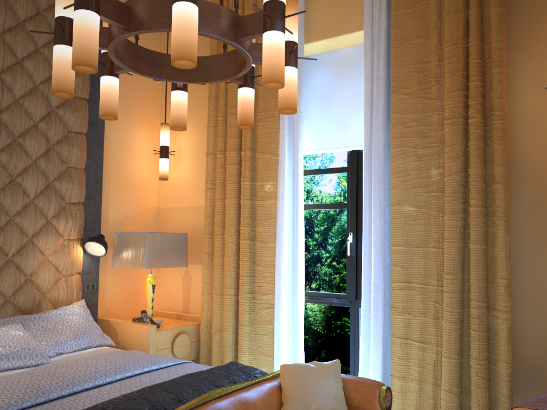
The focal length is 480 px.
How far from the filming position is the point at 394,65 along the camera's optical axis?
11.2 feet

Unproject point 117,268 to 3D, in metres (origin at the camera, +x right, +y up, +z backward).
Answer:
(-1.42, -0.58, -4.36)

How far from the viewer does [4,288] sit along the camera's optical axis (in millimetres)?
3417

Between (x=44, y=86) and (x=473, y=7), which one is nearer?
(x=473, y=7)

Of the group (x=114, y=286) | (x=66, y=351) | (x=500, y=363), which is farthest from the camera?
(x=114, y=286)

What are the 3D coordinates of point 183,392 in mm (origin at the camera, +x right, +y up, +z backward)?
(-448, -932, -2372)

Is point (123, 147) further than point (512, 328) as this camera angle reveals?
Yes

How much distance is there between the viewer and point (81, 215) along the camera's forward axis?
3964mm

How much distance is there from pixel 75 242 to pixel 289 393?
2.29 metres

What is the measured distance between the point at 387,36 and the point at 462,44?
0.59 m

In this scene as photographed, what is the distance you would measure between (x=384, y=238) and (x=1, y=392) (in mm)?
2448

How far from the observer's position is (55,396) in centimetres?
242

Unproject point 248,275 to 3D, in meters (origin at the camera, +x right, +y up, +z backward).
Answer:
(-0.20, -0.58, -3.90)

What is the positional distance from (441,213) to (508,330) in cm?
81

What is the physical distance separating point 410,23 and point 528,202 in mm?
1445

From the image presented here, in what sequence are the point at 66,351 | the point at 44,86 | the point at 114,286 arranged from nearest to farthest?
1. the point at 66,351
2. the point at 44,86
3. the point at 114,286

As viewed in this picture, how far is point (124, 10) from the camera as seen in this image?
1836mm

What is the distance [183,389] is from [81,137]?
8.06 ft

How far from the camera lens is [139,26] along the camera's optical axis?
5.99 feet

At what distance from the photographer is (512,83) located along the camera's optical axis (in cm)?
313

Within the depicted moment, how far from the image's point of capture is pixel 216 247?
13.3 ft

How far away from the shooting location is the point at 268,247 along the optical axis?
387cm

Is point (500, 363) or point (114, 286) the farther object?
point (114, 286)
